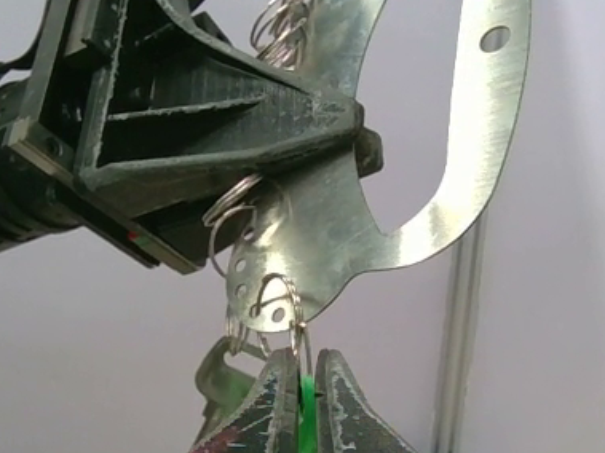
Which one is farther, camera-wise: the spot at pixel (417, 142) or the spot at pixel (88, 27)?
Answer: spot at pixel (417, 142)
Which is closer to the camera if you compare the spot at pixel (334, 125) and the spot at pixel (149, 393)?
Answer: spot at pixel (334, 125)
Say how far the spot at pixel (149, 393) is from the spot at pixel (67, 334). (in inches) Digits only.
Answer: 4.6
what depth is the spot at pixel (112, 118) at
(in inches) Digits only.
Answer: 8.5
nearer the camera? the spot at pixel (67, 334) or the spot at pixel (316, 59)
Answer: spot at pixel (316, 59)
